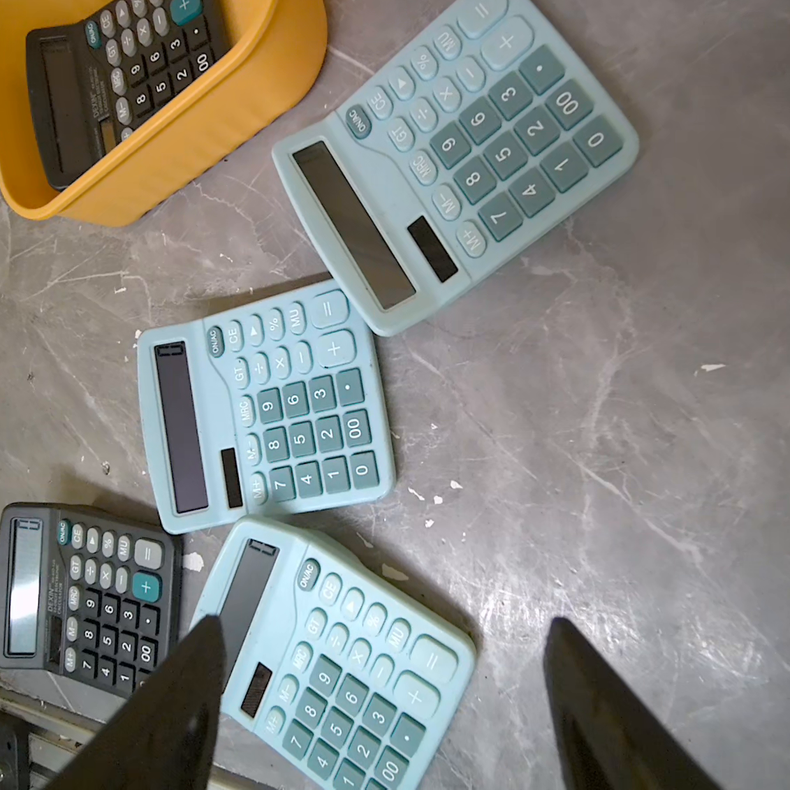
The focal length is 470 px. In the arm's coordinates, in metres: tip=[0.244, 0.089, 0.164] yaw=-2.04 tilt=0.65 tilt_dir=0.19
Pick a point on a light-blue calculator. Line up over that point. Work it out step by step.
Light-blue calculator: at (350, 669)
Where the gripper would land: (506, 487)
Error right in the image ≈ -0.081 m
Error up in the image ≈ -0.097 m
Image right, in the arm's axes = (cos(yaw), sin(yaw)) = (cos(-2.04), sin(-2.04)) = (-0.452, -0.892)
Image up, in the arm's axes = (-sin(yaw), cos(yaw)) = (0.892, -0.452)
Move = error right * image right + error up * image up = -0.081 * (-0.452, -0.892) + (-0.097) * (0.892, -0.452) = (-0.050, 0.116) m
Goal = tip + move = (0.244, 0.089) + (-0.050, 0.116) = (0.194, 0.205) m
Distance to move = sqrt((-0.050)^2 + 0.116^2) = 0.126 m
Lined up already (within 0.02 m)? 0.126 >= 0.02, so no
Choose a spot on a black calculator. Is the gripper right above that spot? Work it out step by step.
Black calculator: at (108, 66)
Where the gripper would land: (506, 487)
Error right in the image ≈ -0.268 m
Error up in the image ≈ 0.262 m
Image right, in the arm's axes = (cos(yaw), sin(yaw)) = (cos(-2.04), sin(-2.04)) = (-0.452, -0.892)
Image up, in the arm's axes = (-sin(yaw), cos(yaw)) = (0.892, -0.452)
Move = error right * image right + error up * image up = -0.268 * (-0.452, -0.892) + 0.262 * (0.892, -0.452) = (0.355, 0.121) m
Goal = tip + move = (0.244, 0.089) + (0.355, 0.121) = (0.599, 0.210) m
Distance to move = sqrt(0.355^2 + 0.121^2) = 0.375 m
Lined up (within 0.02 m)? 0.375 >= 0.02, so no
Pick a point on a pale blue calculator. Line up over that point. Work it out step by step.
Pale blue calculator: at (485, 136)
Where the gripper would land: (506, 487)
Error right in the image ≈ -0.005 m
Error up in the image ≈ 0.165 m
Image right, in the arm's axes = (cos(yaw), sin(yaw)) = (cos(-2.04), sin(-2.04)) = (-0.452, -0.892)
Image up, in the arm's axes = (-sin(yaw), cos(yaw)) = (0.892, -0.452)
Move = error right * image right + error up * image up = -0.005 * (-0.452, -0.892) + 0.165 * (0.892, -0.452) = (0.149, -0.070) m
Goal = tip + move = (0.244, 0.089) + (0.149, -0.070) = (0.393, 0.019) m
Distance to move = sqrt(0.149^2 + (-0.070)^2) = 0.165 m
Lined up already (within 0.02 m)? 0.165 >= 0.02, so no
